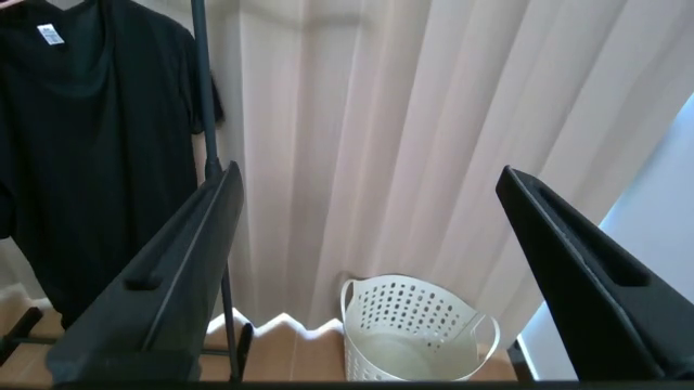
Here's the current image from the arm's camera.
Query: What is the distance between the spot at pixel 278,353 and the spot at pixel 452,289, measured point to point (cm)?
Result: around 62.6 cm
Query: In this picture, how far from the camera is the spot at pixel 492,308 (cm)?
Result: around 115.7 cm
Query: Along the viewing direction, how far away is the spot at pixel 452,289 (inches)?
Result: around 44.3 in
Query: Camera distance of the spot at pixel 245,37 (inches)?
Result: around 28.2 in
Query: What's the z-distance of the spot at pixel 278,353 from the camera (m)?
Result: around 1.196 m
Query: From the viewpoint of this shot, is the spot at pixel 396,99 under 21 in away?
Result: no
